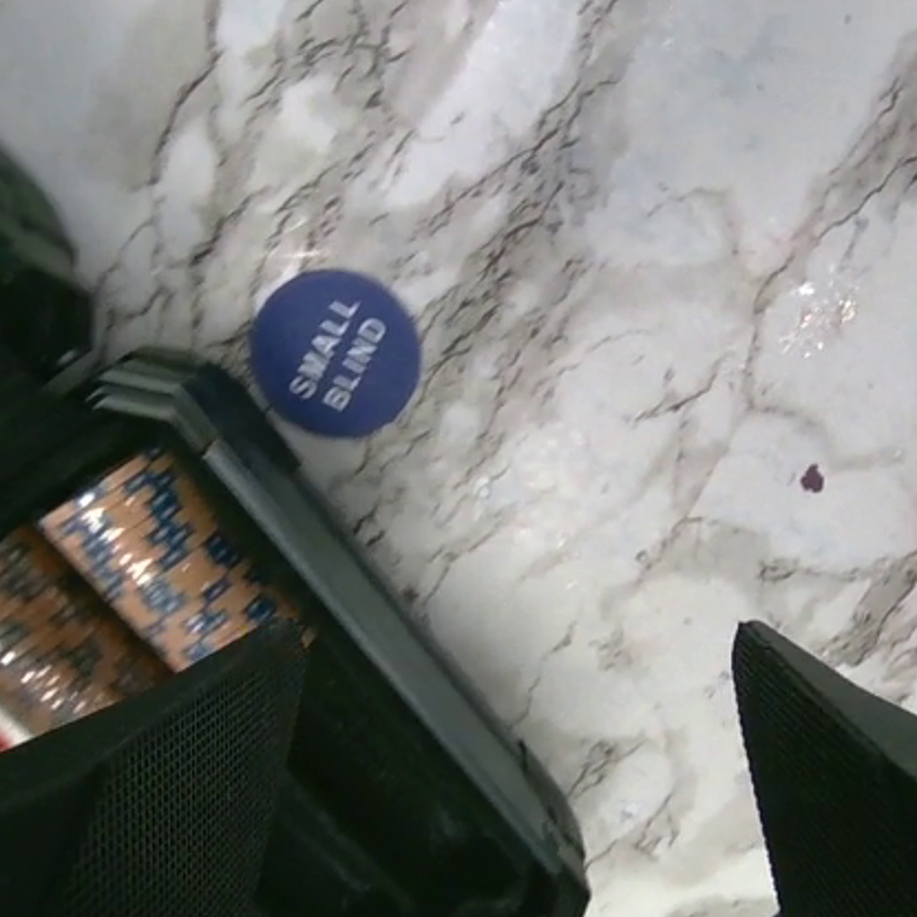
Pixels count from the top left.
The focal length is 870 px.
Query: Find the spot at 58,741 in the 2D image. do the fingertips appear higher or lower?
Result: higher
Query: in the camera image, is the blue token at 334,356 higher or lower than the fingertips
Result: higher
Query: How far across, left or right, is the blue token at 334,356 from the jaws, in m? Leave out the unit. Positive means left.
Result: 0.056
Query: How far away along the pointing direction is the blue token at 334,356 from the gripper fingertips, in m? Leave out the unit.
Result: 0.115
